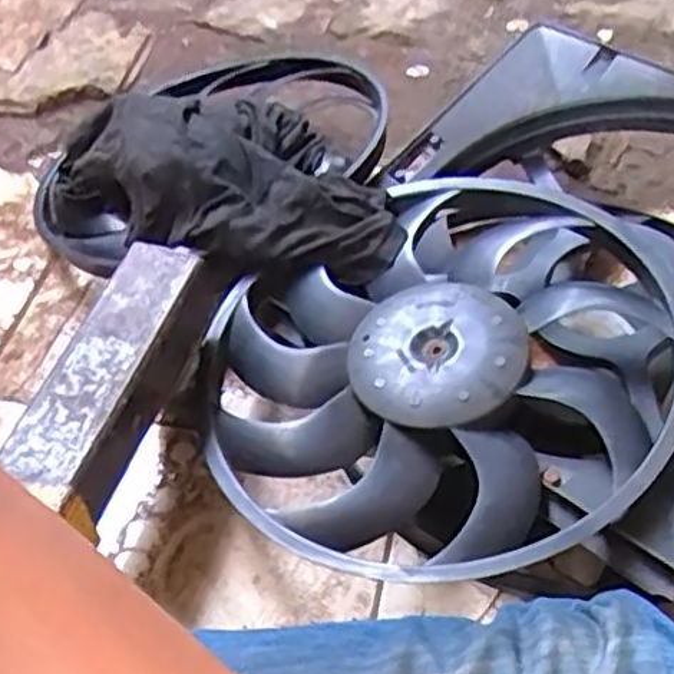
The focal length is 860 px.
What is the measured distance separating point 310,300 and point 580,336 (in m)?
0.25

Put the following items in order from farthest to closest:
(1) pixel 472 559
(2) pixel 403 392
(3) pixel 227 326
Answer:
(3) pixel 227 326 > (2) pixel 403 392 > (1) pixel 472 559

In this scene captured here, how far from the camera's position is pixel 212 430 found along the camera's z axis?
712mm

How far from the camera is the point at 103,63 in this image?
113.8 centimetres

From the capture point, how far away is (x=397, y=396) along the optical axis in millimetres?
690

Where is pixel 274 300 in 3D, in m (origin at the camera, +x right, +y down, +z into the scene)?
(-0.056, -0.031, 0.817)

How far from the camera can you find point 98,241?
2.956ft

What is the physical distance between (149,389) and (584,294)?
0.37 metres

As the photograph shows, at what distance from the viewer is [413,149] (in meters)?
0.92

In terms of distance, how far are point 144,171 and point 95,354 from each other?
26.0 cm

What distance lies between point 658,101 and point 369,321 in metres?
0.38

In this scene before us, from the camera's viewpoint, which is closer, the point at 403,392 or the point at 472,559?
the point at 472,559

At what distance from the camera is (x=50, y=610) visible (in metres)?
0.28

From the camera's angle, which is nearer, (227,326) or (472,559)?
(472,559)

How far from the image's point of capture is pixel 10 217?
3.274 ft

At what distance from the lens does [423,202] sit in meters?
0.82

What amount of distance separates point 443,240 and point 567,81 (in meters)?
0.20

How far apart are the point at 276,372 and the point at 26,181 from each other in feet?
1.52

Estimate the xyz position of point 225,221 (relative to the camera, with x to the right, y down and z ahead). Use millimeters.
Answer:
(-98, -100, 812)

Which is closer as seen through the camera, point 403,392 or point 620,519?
point 620,519

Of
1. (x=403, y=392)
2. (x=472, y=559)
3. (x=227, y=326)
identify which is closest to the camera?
(x=472, y=559)

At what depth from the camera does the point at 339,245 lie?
801 mm

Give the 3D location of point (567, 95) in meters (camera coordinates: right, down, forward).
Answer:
(0.231, -0.237, 0.884)
